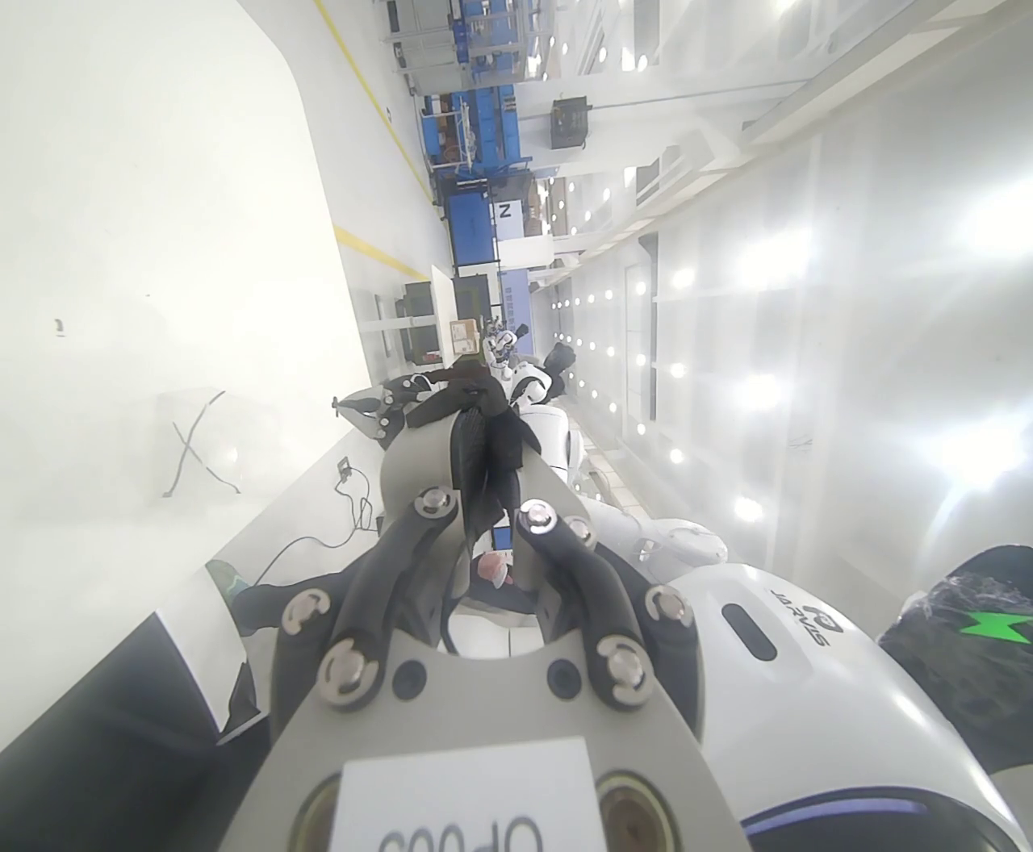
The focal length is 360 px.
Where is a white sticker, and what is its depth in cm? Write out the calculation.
Position in the image: (525, 797)
Endpoints: (339, 794), (595, 794)
Span in pixels = 595 - 339 = 256 px
Actual span ≈ 3.4 cm
Distance = focal length * actual span / span in pixels = 360 * 3.4 / 256 = 4.8 cm
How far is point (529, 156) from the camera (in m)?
5.103
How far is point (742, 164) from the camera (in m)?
4.328
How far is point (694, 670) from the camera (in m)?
0.065
